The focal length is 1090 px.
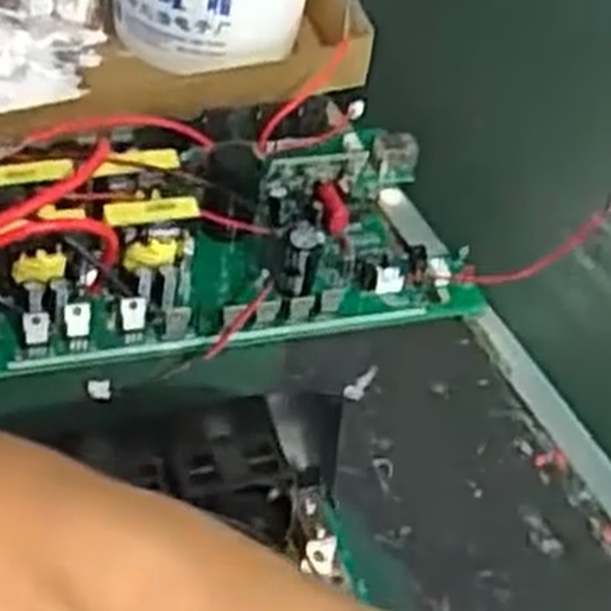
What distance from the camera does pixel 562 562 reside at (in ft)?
1.400

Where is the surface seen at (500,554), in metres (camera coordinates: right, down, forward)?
(0.071, 0.092, 0.425)

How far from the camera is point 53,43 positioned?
0.589 metres

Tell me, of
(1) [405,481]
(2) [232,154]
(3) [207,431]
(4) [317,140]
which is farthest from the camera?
(4) [317,140]

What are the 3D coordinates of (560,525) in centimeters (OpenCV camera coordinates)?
(9.5, 8.2, 43.6)

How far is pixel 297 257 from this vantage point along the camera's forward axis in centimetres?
47.0

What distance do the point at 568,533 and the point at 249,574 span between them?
224 millimetres

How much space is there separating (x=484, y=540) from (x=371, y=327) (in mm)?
107

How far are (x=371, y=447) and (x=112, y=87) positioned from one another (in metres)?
0.254

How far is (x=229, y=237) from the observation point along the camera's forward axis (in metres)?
0.499

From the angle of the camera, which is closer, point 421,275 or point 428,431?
point 428,431

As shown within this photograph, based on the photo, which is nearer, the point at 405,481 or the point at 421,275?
the point at 405,481

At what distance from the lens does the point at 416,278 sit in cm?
50.4

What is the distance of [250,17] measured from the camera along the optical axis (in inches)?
22.02

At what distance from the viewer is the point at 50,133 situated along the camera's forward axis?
498mm

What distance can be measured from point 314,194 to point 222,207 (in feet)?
0.188

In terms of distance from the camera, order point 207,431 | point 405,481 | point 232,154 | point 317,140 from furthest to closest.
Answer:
point 317,140, point 232,154, point 405,481, point 207,431

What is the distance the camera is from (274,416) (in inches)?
14.55

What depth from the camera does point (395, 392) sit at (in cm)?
46.8

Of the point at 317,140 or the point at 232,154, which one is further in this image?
the point at 317,140

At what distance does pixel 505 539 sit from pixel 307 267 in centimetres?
13.5

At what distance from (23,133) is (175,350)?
133 millimetres

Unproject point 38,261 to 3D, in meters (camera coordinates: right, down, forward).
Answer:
(-0.111, -0.018, 0.446)
